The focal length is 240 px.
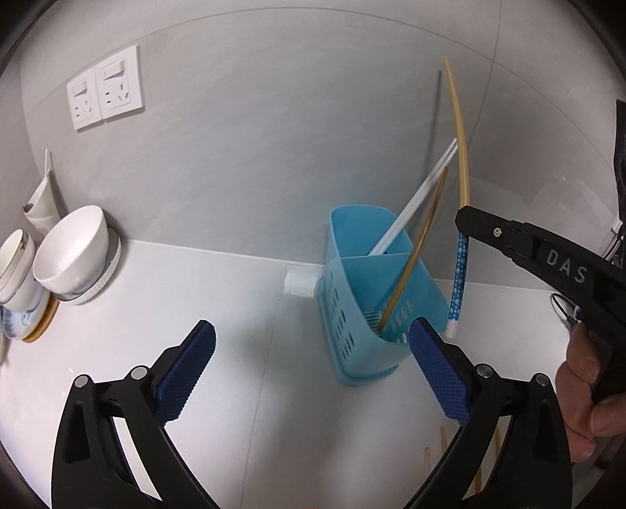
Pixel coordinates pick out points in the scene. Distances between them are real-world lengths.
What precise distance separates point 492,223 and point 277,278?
0.285 m

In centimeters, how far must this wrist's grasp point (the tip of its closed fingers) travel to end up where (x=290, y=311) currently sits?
18.6

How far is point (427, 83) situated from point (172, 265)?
41.3 centimetres

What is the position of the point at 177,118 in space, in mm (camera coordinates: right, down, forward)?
(-151, -157, 207)

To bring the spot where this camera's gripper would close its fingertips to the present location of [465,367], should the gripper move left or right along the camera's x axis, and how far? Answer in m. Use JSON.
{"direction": "right", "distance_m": 0.054}

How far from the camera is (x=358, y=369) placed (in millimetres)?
212

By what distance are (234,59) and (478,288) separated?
48.9 cm

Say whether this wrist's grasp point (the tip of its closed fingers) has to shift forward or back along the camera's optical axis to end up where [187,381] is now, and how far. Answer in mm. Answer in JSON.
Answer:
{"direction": "back", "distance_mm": 57}

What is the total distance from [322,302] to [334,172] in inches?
6.40

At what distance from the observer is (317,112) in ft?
0.668

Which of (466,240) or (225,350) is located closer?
(466,240)

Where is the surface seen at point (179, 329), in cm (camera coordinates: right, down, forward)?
(-17.2, 9.4, 27.2)

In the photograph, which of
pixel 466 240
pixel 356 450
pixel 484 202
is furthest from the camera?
pixel 484 202

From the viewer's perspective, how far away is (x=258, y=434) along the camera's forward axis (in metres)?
0.200

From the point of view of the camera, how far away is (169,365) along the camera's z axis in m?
0.067

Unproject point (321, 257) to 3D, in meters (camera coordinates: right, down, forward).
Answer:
(0.015, 0.000, 0.350)

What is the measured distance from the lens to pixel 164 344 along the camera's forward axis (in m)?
0.254

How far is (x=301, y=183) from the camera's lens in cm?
26.4

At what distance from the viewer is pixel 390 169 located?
0.239 meters

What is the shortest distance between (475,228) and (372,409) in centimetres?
22.0

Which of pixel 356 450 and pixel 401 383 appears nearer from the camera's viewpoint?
pixel 356 450

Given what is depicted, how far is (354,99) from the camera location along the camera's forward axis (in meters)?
0.189

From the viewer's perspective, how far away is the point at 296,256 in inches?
13.94

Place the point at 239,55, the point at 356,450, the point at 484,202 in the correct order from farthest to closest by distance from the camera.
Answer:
1. the point at 484,202
2. the point at 356,450
3. the point at 239,55

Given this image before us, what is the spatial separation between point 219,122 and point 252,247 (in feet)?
0.612

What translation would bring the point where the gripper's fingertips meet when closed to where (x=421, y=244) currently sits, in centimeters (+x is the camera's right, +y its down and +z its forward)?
(10.3, -4.6, 7.8)

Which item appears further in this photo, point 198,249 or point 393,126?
point 198,249
